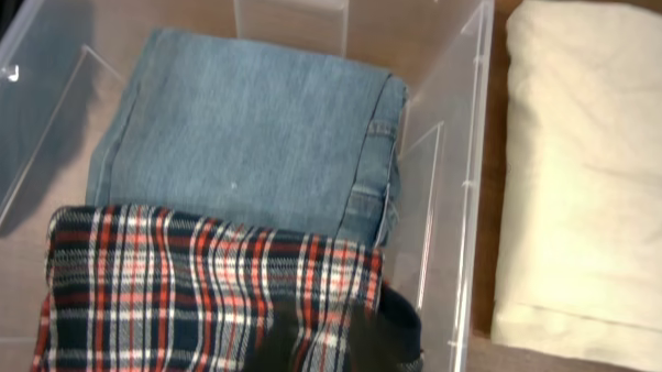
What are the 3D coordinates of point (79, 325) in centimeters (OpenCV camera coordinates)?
(-16.2, 8.9, 22.7)

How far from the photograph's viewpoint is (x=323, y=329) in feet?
0.72

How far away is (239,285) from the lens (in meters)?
0.23

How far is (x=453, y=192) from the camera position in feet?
0.68

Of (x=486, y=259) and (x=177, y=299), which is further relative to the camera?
(x=486, y=259)

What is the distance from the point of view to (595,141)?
1.046 ft

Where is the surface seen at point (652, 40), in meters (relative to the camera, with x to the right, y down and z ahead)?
(0.323, -0.147, 0.356)

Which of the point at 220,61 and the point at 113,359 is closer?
the point at 113,359

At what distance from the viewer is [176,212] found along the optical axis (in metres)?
0.24

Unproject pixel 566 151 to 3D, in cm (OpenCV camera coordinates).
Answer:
(20.9, -3.1, 31.4)

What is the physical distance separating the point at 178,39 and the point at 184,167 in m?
0.12

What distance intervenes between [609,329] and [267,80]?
1.089 feet

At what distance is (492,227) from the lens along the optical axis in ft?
1.07

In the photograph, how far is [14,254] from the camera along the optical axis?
11.50 inches

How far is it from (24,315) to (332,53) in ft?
1.07

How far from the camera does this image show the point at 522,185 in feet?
1.00

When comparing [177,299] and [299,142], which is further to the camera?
[299,142]

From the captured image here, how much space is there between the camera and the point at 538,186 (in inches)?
11.90

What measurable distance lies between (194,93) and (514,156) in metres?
0.28

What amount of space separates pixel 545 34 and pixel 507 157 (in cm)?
13.5

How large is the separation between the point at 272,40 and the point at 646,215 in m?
0.35
